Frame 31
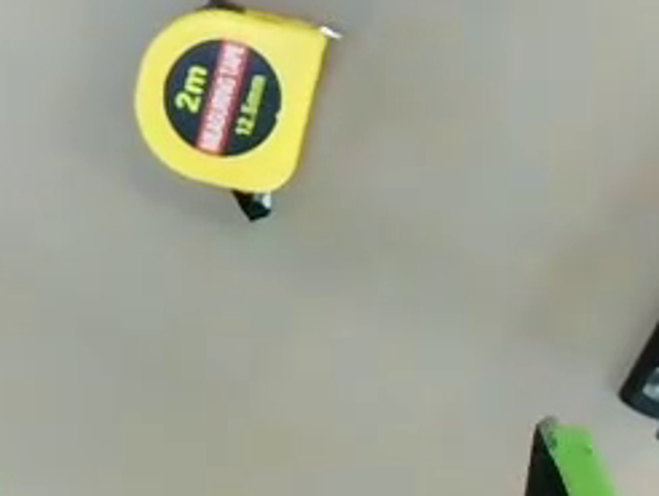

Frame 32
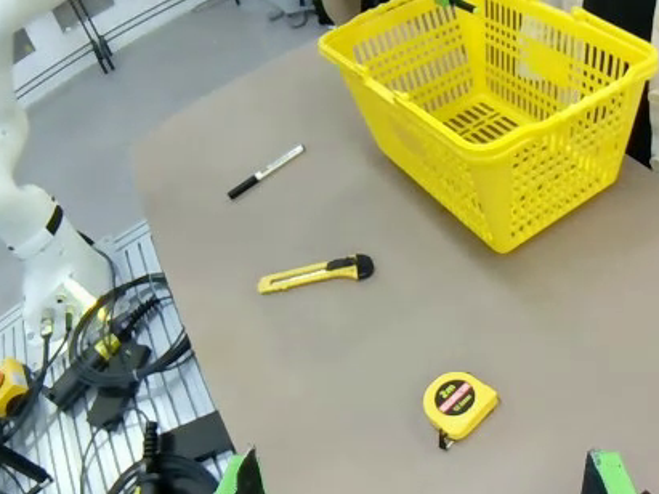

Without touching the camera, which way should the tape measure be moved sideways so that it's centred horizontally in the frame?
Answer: left
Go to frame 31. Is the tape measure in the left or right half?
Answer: left
